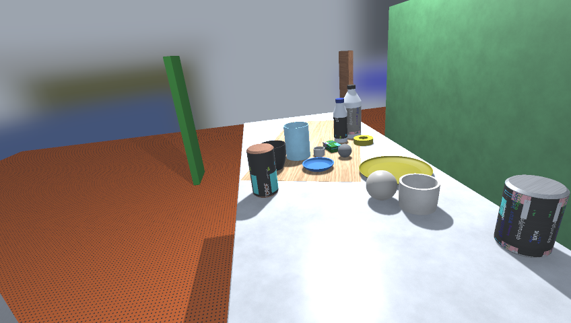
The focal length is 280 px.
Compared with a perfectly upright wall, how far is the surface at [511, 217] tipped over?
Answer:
~0 deg
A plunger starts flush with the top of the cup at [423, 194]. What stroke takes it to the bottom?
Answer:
~2 inches
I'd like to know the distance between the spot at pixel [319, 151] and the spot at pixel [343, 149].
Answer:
~3 inches
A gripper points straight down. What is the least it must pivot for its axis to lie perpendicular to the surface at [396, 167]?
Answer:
~0 deg
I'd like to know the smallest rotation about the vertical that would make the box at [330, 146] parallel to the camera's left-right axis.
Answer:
~72 deg
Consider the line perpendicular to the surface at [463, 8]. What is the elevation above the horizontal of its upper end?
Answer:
~0 deg
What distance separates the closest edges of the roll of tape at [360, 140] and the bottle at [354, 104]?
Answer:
~1 inch
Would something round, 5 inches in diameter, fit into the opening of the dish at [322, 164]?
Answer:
no
